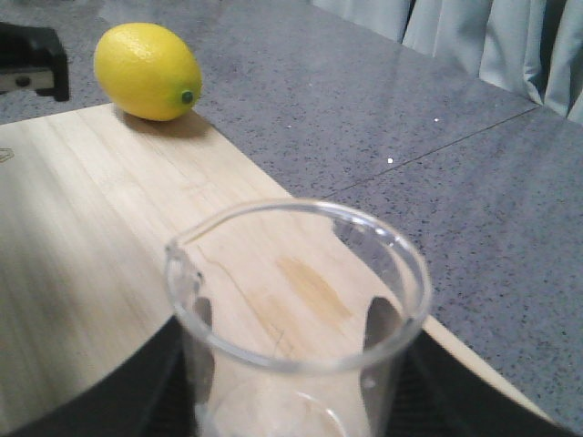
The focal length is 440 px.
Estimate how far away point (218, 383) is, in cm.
6.8
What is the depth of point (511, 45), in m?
0.486
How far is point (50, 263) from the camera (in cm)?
22.1
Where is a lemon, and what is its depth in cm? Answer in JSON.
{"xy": [147, 68], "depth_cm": 29.2}
